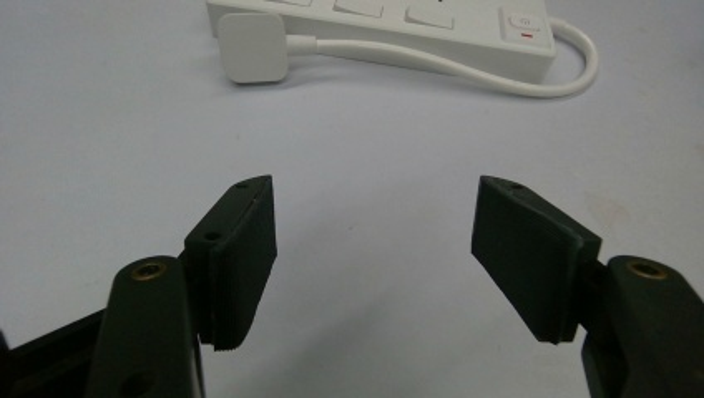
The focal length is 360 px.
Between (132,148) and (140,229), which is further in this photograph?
(132,148)

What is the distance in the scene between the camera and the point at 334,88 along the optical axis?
0.21 metres

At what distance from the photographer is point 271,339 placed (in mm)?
139

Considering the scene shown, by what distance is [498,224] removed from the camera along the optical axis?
93 millimetres

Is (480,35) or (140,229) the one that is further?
(480,35)

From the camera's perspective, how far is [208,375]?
0.13 meters

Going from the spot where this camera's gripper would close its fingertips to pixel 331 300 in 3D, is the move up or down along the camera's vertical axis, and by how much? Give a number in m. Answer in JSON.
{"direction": "down", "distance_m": 0.040}

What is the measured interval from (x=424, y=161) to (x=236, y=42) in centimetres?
12.0

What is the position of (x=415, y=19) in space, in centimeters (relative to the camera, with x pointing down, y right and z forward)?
(-10.7, 3.8, 21.2)

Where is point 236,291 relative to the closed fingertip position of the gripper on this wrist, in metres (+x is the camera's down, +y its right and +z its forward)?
(0.017, -0.034, -0.036)

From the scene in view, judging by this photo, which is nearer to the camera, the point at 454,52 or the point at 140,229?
the point at 140,229

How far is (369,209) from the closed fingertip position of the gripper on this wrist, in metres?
0.06

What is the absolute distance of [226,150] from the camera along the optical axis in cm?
18.7

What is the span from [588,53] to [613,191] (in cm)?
10.7

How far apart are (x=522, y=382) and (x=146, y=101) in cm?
22.9

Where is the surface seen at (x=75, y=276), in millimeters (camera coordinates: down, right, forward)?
(32, -115, 148)

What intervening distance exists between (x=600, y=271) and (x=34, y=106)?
0.861 feet

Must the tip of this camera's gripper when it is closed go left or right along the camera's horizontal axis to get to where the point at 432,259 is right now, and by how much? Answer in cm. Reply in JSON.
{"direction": "right", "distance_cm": 2.6}

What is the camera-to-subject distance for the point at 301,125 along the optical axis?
199mm

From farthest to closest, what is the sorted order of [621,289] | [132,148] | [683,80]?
[683,80] → [132,148] → [621,289]

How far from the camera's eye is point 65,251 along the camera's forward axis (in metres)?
0.15

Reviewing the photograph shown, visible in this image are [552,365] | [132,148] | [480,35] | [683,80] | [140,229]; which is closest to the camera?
[552,365]

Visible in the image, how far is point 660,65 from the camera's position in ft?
0.81

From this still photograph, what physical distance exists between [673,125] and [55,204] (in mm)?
337

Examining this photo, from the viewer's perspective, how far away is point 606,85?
231 millimetres

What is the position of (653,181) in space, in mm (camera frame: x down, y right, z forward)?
(-10, 161, 191)

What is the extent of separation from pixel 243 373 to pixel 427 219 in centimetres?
10.1
